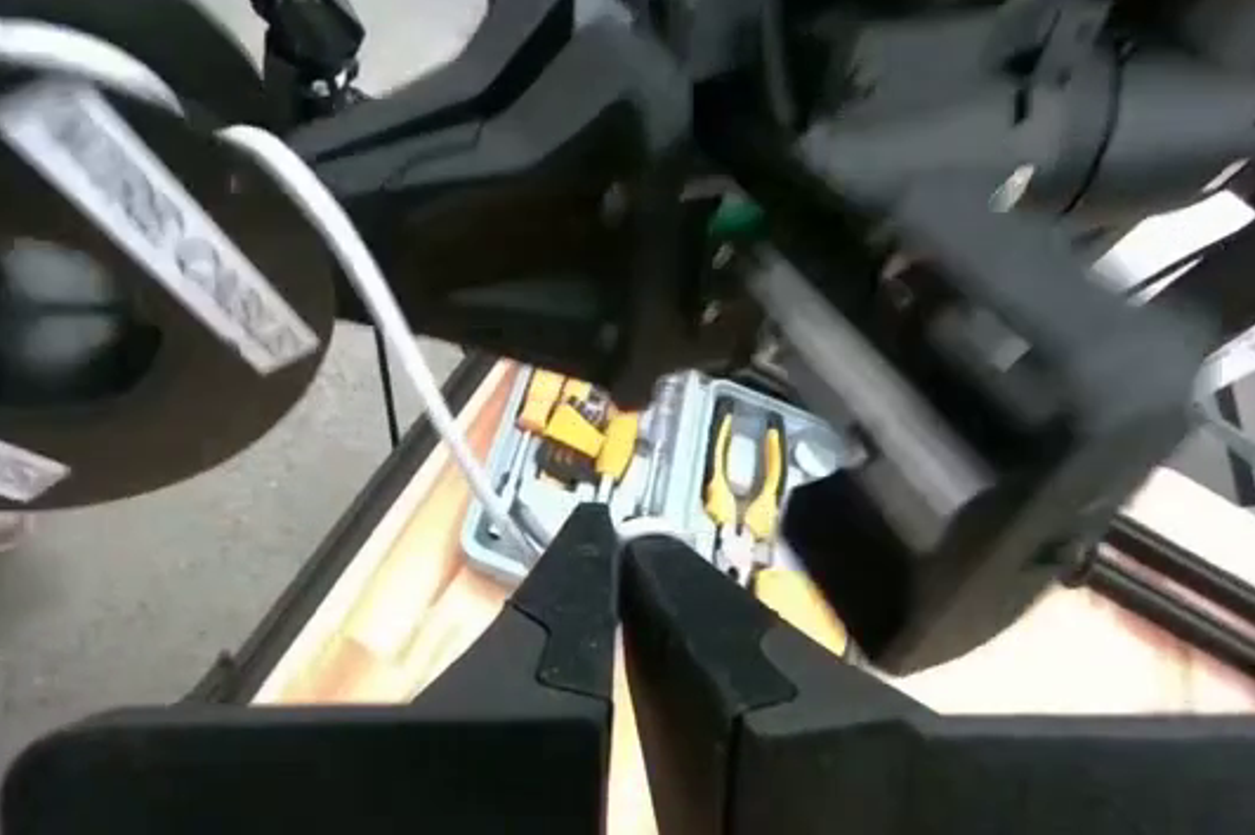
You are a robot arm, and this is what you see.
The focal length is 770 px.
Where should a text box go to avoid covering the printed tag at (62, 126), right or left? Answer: right
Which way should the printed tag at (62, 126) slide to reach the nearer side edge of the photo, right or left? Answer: left
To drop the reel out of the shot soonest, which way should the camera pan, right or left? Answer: right
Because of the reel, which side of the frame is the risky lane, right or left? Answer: left
